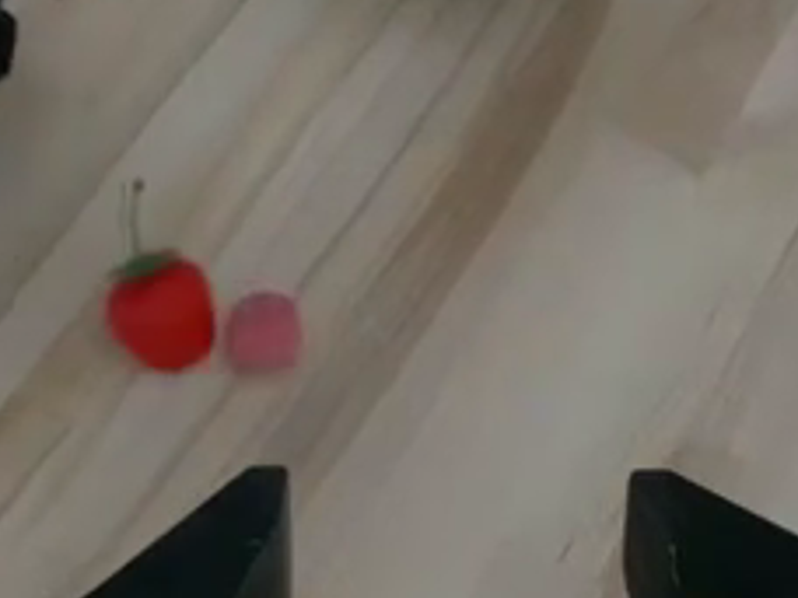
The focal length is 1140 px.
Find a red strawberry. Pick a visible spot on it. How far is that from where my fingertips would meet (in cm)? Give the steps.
Where the fingertips would meet: pixel (463, 535), depth ≈ 11.0 cm
Red strawberry: pixel (159, 295), depth ≈ 43.6 cm
Forward = object depth - fingertip depth = 43.6 - 11.0 = 32.6 cm
Right of the fingertips ≈ -8.7 cm
Down from the fingertips ≈ -3.5 cm
Total distance = √(forward² + right² + down²) = √(32.6² + (-8.7)² + (-3.5)²) = 33.9 cm
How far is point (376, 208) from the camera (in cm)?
47.4
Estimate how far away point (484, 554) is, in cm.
43.3
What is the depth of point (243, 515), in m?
0.093
